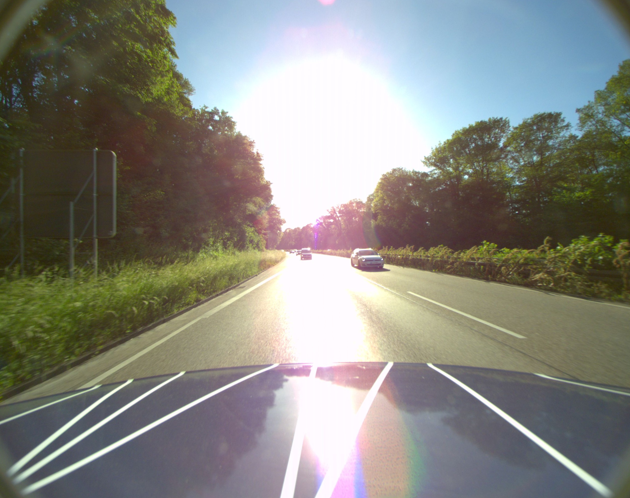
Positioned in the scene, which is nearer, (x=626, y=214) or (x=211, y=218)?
(x=211, y=218)

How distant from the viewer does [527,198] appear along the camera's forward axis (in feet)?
136

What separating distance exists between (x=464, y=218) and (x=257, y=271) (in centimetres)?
4265

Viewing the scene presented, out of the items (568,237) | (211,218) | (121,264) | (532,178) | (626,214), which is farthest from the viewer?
(532,178)

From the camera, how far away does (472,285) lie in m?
8.80

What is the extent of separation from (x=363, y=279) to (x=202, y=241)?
1191 cm

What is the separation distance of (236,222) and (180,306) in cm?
2099

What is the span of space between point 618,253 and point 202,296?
468 inches

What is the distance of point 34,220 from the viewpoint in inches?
214

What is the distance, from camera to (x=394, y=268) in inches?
676

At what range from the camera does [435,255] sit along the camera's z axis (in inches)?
551

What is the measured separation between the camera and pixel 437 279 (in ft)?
35.3

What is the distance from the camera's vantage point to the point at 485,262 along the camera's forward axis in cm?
999

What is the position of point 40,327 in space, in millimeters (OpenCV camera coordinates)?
(-3712, 1057, 3004)

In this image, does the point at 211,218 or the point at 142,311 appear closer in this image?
the point at 142,311

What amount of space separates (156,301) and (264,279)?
782 cm

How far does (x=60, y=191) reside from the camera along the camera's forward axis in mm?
5435

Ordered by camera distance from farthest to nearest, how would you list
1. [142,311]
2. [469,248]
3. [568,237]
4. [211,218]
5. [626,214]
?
[469,248]
[568,237]
[626,214]
[211,218]
[142,311]

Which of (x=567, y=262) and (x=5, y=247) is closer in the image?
(x=5, y=247)

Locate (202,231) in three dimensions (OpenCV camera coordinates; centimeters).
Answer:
(-811, -128, 1608)

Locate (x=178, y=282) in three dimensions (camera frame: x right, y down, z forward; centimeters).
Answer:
(-361, 90, 589)

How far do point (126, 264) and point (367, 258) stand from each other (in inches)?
595

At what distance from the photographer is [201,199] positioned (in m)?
19.7
